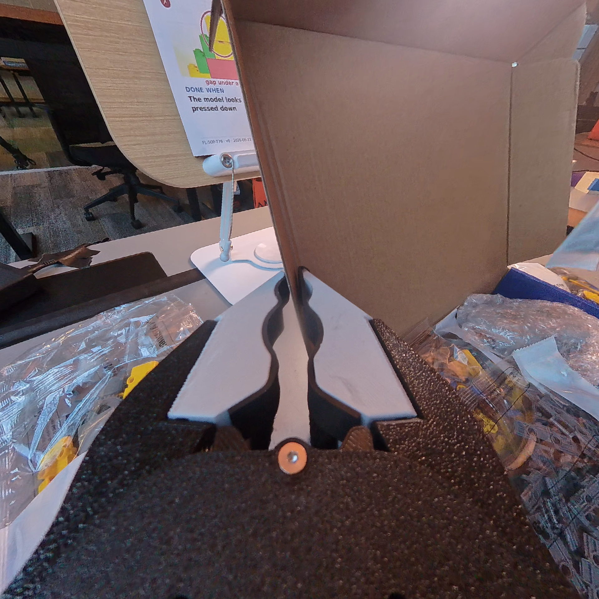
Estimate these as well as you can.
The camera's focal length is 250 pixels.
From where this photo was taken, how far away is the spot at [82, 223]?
About 184.3 cm.
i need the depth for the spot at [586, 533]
About 14.7 cm.
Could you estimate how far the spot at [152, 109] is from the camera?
About 20.0 cm.
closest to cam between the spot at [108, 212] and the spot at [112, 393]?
The spot at [112, 393].
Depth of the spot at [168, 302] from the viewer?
About 27.5 cm.
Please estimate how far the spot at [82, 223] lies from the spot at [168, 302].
About 220.8 cm.
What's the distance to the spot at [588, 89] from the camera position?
About 353.0 cm.
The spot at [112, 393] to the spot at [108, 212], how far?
About 239.7 cm.
